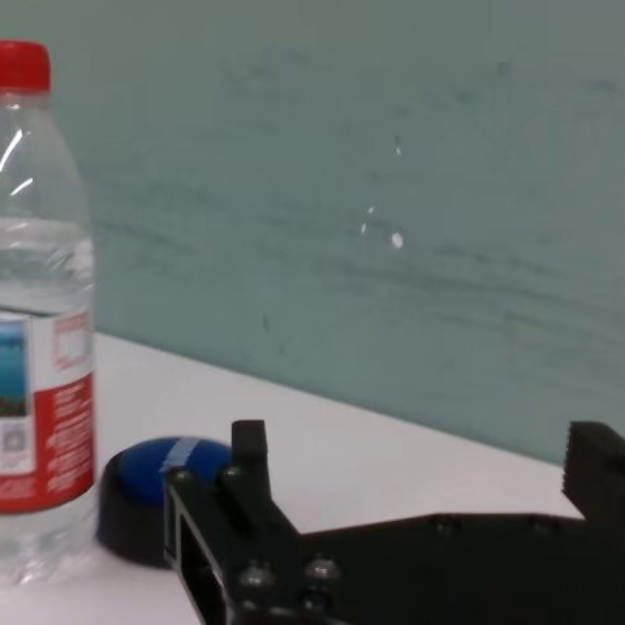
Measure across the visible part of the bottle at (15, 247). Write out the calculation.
Actual size ≈ 22.4 cm
Edges: (14, 40), (17, 583)
Size in the image = √((17 − 14)² + (583 − 40)²) = 543 px
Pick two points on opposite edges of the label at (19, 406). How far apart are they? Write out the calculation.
Actual size ≈ 8.4 cm
Edges: (16, 314), (23, 512)
Size in the image = √((23 − 16)² + (512 − 314)²) = 198 px
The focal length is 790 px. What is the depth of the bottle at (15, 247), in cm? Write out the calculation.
Distance = focal length × actual size ÷ size in the image = 790 × 22.4 ÷ 543 = 32.6 cm
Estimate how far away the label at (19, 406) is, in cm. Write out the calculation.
Distance = focal length × actual size ÷ size in the image = 790 × 8.4 ÷ 198 = 33.5 cm
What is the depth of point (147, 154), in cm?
66.0
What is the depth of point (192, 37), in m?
0.61
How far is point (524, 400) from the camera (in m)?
0.49
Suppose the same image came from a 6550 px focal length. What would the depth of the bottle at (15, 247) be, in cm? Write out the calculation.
Distance = focal length × actual size ÷ size in the image = 6550 × 22.4 ÷ 543 = 270.2 cm
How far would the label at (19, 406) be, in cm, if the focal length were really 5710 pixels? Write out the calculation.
Distance = focal length × actual size ÷ size in the image = 5710 × 8.4 ÷ 198 = 242.2 cm
